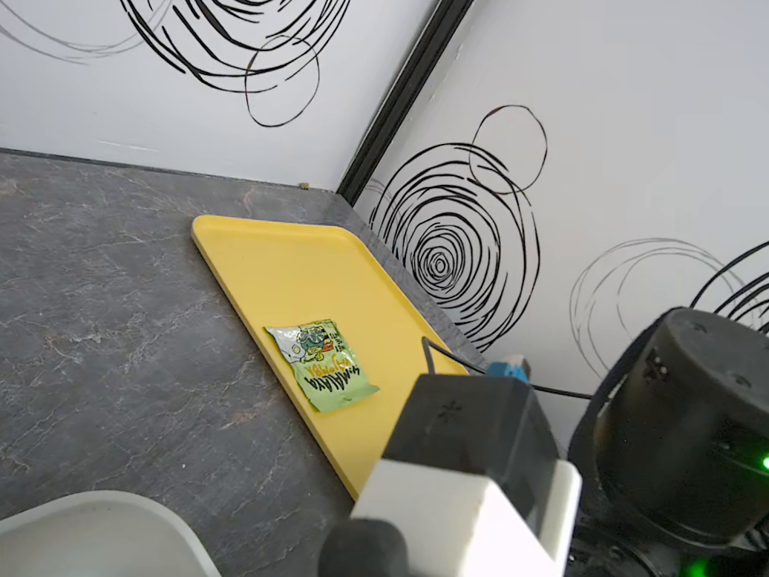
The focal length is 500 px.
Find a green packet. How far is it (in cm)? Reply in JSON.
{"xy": [314, 347], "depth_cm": 49.7}
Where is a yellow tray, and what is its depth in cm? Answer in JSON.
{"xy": [294, 273], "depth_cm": 58.3}
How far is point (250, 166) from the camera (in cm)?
72.6
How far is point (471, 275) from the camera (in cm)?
78.7
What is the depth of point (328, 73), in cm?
71.4
